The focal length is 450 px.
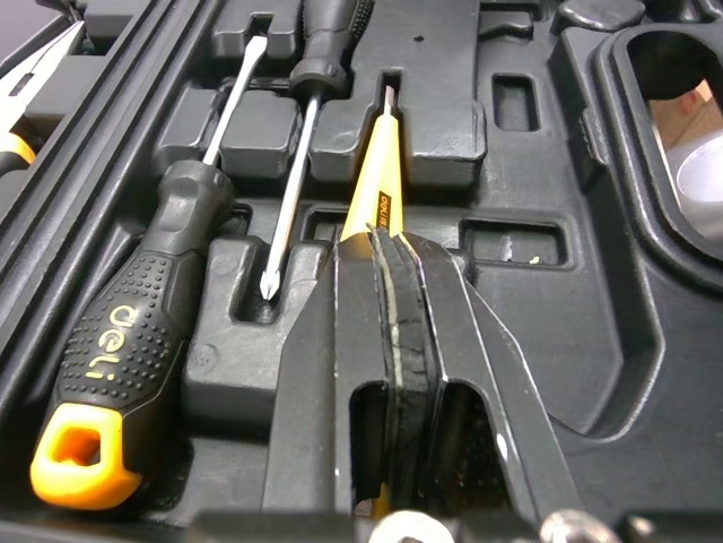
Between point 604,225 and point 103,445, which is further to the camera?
point 604,225

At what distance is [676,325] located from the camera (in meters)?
0.093

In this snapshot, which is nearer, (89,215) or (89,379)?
(89,379)

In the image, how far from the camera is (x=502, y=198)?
4.81 inches

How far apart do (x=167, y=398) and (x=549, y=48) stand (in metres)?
0.163

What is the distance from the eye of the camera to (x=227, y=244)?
109mm

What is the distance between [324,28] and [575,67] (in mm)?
78

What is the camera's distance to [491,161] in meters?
0.130

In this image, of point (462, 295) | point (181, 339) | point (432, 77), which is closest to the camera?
point (462, 295)

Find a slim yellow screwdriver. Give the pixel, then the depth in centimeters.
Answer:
(373,170), 10.9 centimeters

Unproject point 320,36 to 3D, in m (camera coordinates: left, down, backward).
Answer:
(0.013, -0.072, -0.138)

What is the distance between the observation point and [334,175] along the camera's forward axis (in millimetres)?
122

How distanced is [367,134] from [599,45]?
0.259 feet

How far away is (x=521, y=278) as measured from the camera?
0.110 meters

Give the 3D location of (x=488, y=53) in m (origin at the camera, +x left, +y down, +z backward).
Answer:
(-0.045, -0.076, -0.157)

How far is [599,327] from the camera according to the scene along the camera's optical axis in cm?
10.3

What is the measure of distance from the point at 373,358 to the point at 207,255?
0.220 ft

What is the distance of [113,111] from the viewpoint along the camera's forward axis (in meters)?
0.129
